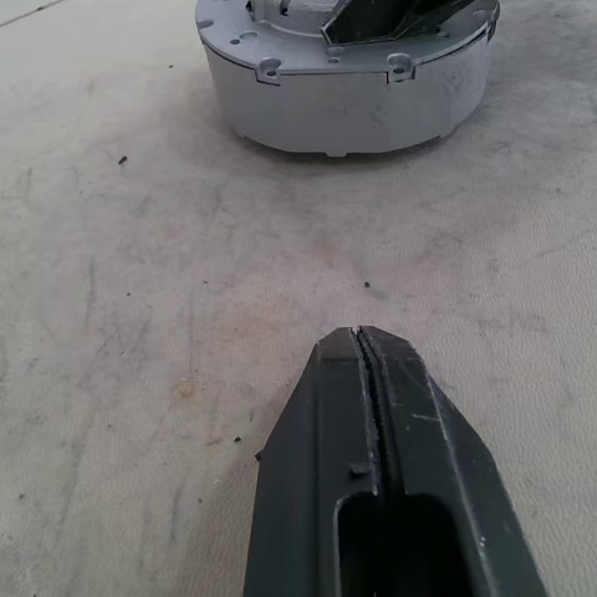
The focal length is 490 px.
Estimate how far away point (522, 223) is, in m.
0.115
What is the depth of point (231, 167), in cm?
13.8
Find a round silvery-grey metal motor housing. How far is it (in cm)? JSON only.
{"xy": [343, 87], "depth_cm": 11.9}
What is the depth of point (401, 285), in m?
0.106
